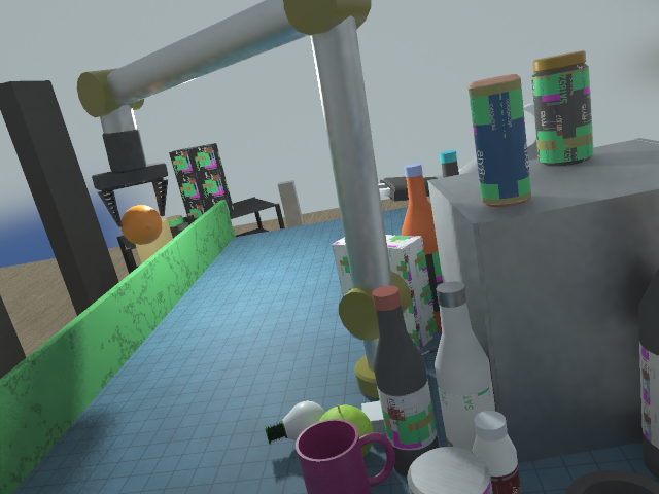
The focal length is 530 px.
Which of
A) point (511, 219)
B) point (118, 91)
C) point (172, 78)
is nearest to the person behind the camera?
point (511, 219)

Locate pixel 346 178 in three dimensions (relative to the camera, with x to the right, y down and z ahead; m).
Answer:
(0.023, -0.092, 0.714)

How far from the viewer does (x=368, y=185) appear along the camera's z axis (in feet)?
2.35

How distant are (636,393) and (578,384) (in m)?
0.07

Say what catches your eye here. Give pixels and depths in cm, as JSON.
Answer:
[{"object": "mug", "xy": [343, 466], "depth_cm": 55.5}, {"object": "bottle", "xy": [460, 368], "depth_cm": 56.8}, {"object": "bulb", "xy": [296, 421], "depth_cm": 71.5}]

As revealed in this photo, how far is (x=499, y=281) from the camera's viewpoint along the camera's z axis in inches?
21.87

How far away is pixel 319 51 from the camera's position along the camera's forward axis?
669 mm

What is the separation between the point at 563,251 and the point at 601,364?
143 mm

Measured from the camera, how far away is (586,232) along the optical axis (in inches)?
21.26

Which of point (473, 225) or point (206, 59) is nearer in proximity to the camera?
point (473, 225)

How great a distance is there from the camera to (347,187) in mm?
718

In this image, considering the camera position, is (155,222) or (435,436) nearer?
(435,436)

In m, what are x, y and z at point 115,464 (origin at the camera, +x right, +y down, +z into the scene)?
(-0.313, 0.319, 0.778)

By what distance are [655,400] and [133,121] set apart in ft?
2.99

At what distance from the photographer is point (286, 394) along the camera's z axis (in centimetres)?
86.5

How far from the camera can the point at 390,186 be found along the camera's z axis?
1393 millimetres

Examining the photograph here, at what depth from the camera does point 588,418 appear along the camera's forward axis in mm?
605

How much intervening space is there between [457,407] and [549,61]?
17.22 inches
